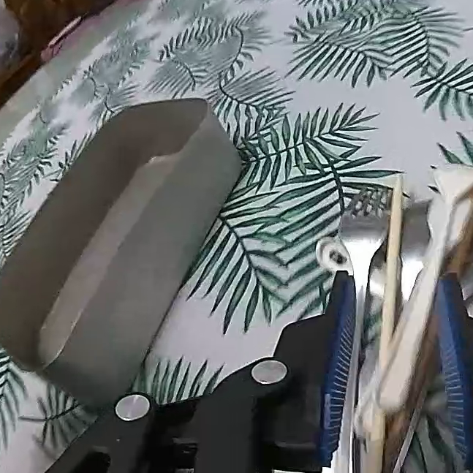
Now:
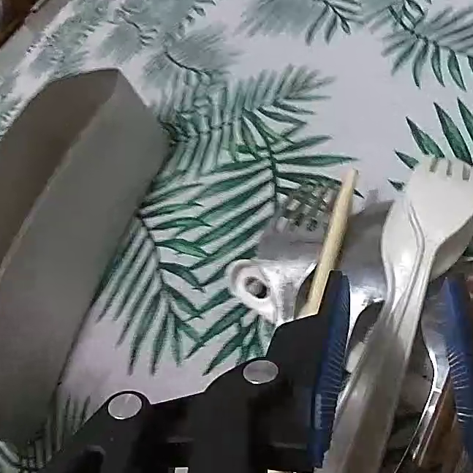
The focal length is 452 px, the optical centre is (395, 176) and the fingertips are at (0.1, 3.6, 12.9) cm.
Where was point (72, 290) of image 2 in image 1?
[164, 276]
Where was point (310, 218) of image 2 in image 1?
[372, 213]
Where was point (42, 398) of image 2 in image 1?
[133, 364]
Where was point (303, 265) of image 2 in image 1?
[372, 242]
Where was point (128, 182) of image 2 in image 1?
[216, 191]
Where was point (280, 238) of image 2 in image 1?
[353, 225]
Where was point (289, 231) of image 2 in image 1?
[359, 221]
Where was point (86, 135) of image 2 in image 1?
[186, 150]
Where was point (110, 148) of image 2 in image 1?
[204, 161]
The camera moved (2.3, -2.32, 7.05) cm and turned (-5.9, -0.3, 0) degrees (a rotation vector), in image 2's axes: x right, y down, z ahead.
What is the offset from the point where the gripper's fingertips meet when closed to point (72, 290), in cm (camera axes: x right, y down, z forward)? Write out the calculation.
Same point in image 1: (164, 276)
Lens distortion: too large to triangulate
Estimated depth ≈ 17.0 cm
Right of the camera ≈ -15.5 cm
Down from the camera ≈ 5.5 cm
From the fingertips = (right, down, depth) − fingertips = (-15.5, 5.5, 17.0) − (0.1, 3.6, 12.9) = (-15.6, 1.9, 4.1) cm
If I closed now, would that point be between the fingertips? no
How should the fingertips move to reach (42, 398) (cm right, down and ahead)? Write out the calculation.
Same point in image 1: (133, 364)
Lens distortion: too large to triangulate
Estimated depth ≈ 14.4 cm
Right of the camera ≈ -16.7 cm
Down from the camera ≈ 10.5 cm
From the fingertips = (right, down, depth) − fingertips = (-16.7, 10.5, 14.4) − (0.1, 3.6, 12.9) = (-16.8, 6.9, 1.5) cm
If I closed now, would that point be between the fingertips? no
